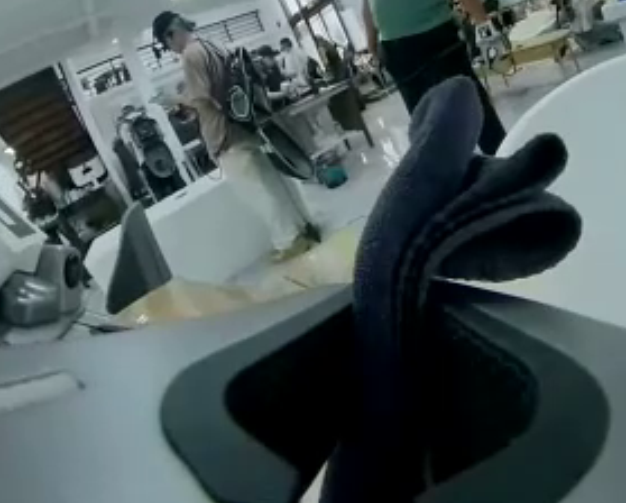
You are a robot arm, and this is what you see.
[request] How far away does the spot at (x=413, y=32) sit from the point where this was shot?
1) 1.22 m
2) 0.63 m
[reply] 1)
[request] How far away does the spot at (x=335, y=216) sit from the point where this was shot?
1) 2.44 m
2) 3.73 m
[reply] 1)
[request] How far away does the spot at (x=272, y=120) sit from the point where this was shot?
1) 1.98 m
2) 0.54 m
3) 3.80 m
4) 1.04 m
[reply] 1)
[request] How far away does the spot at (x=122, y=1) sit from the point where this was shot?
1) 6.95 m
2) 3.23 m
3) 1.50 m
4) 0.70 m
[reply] 2)
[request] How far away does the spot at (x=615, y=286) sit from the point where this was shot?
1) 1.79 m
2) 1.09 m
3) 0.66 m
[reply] 3)
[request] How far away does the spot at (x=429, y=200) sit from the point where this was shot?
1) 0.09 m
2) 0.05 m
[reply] 1)
